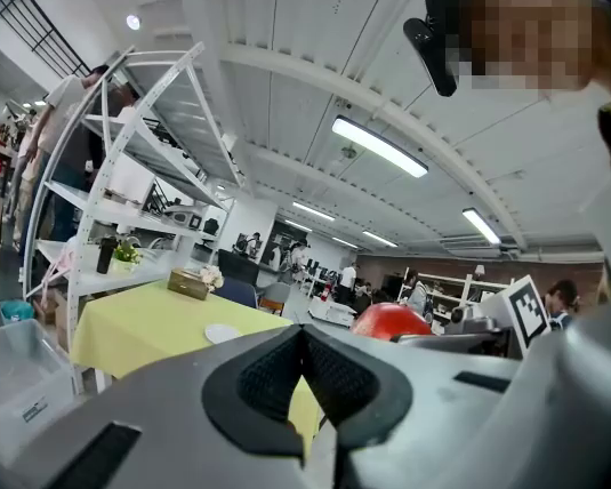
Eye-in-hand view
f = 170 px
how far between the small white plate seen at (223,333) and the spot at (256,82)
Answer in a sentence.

That's roughly 2.50 m.

